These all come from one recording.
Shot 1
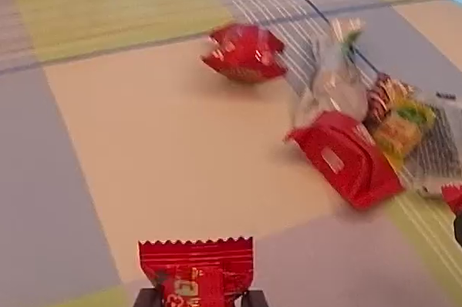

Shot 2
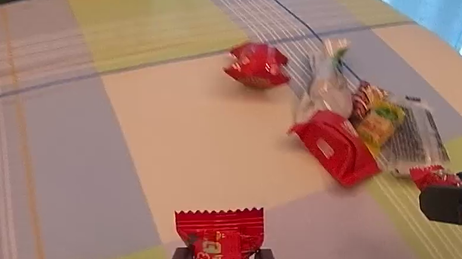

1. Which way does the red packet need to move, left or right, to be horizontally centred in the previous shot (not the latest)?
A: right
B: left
B
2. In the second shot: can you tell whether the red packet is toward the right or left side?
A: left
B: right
B
